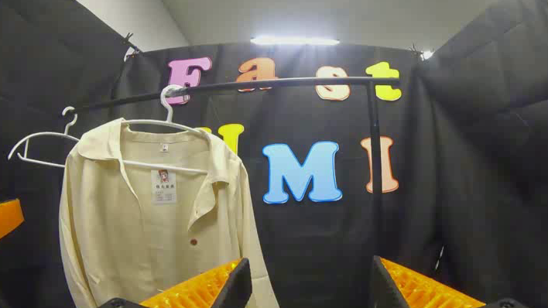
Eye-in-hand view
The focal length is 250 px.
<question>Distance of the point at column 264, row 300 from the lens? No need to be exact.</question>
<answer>I'd say 50 cm.</answer>
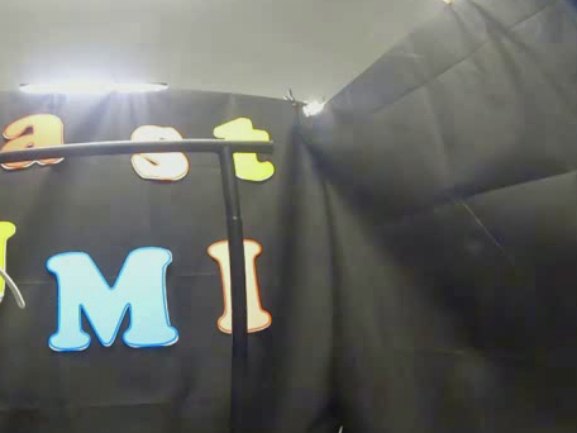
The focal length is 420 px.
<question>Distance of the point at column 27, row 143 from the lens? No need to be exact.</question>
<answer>I'd say 105 cm.</answer>
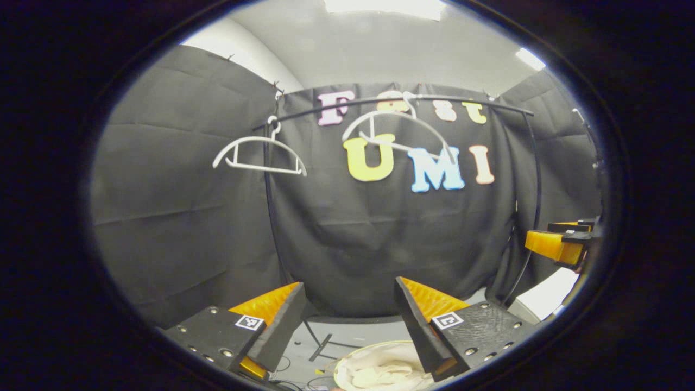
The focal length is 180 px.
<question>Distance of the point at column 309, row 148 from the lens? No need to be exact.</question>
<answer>I'd say 109 cm.</answer>
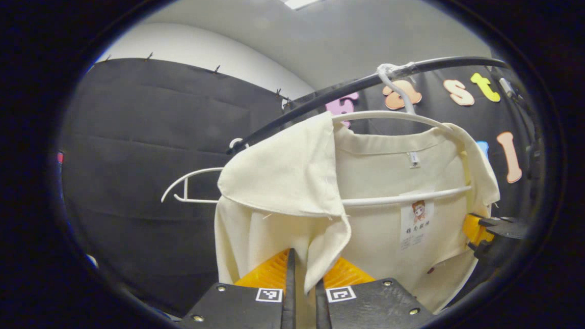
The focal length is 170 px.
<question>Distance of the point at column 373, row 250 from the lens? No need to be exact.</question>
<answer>I'd say 14 cm.</answer>
